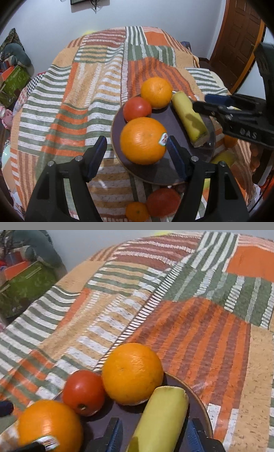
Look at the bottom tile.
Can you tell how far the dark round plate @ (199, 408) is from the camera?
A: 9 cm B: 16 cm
B
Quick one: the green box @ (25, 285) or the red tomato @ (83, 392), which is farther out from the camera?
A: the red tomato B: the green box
B
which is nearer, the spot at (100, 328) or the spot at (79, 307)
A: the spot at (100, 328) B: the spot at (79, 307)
A
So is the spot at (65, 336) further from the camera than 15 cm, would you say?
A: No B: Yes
B
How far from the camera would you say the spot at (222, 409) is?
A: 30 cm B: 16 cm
B
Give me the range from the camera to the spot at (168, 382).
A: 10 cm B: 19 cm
B
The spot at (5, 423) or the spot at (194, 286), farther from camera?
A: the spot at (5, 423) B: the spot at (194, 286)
B
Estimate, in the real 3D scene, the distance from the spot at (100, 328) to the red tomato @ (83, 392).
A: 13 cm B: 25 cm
A
